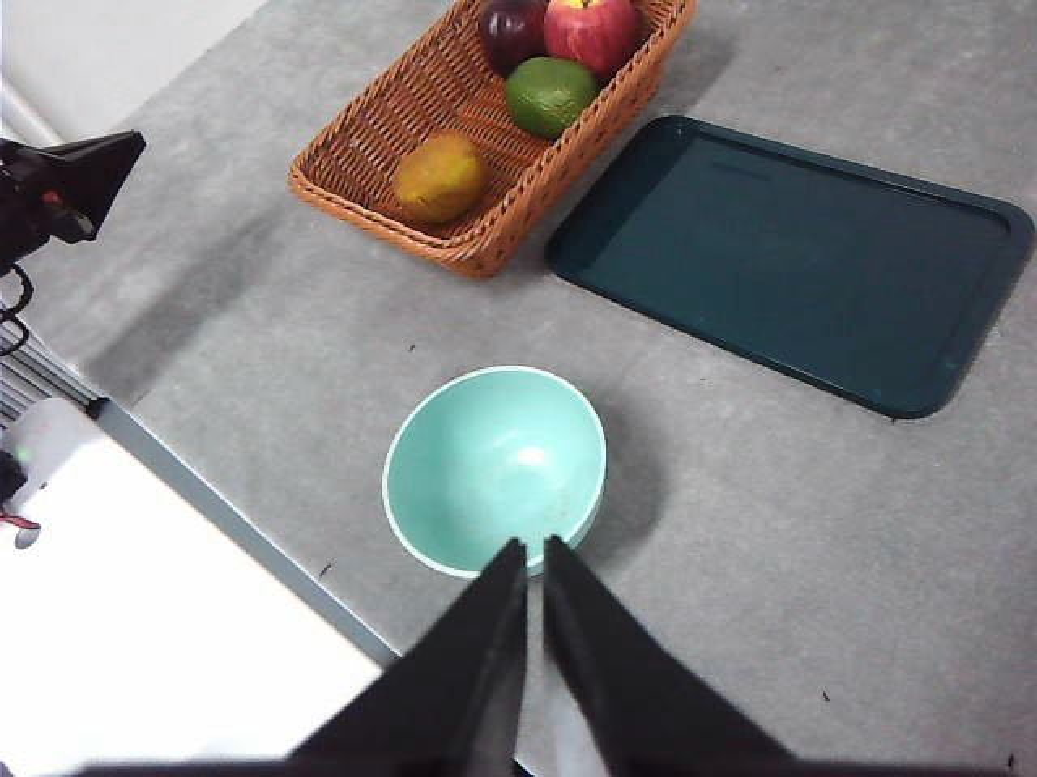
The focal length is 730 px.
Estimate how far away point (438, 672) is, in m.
0.080
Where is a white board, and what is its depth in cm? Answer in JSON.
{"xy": [145, 615], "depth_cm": 44.0}
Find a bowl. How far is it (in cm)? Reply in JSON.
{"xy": [495, 468], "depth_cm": 42.5}
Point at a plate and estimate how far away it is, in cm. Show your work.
Pixel: (794, 258)
Edges: (606, 169), (990, 326)
Size in pixels = sqrt((990 - 606)**2 + (326 - 169)**2) = 415 px
Actual size ~ 27.0 cm
Depth = focal length * actual size / size in pixels = 730 * 27.0 / 415 = 47.5 cm
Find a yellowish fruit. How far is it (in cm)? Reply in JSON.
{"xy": [438, 175], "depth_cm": 50.9}
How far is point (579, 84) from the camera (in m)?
0.522
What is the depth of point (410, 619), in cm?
40.1
